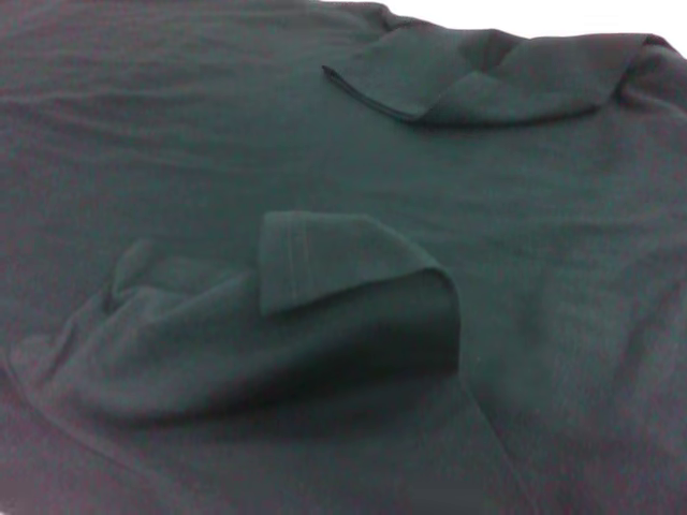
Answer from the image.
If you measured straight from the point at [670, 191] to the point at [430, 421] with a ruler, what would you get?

They're about 186 mm apart.

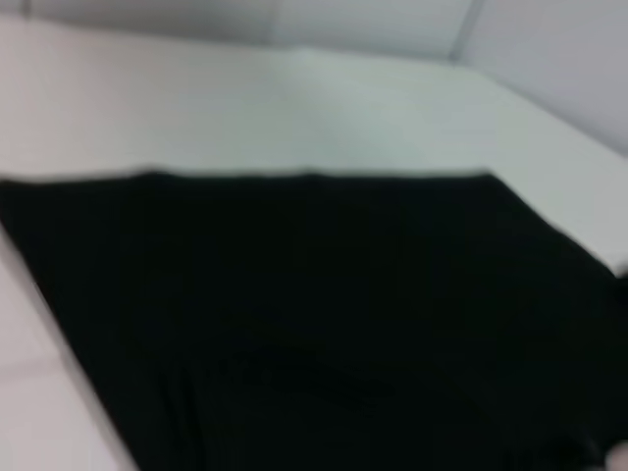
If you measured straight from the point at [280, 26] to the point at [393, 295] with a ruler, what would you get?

They're about 600 mm apart.

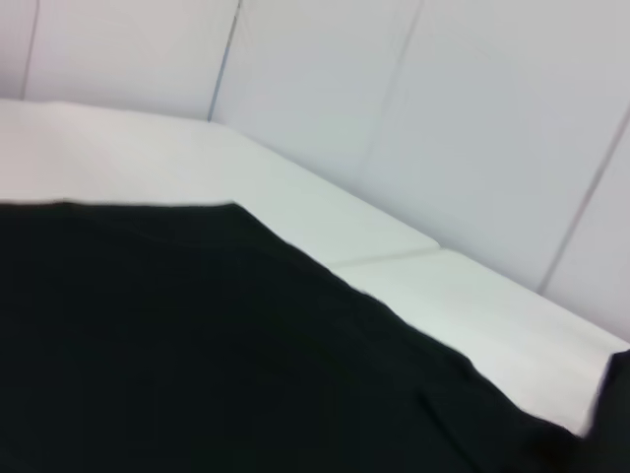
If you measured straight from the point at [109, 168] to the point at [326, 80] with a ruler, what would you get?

They're about 511 mm apart.

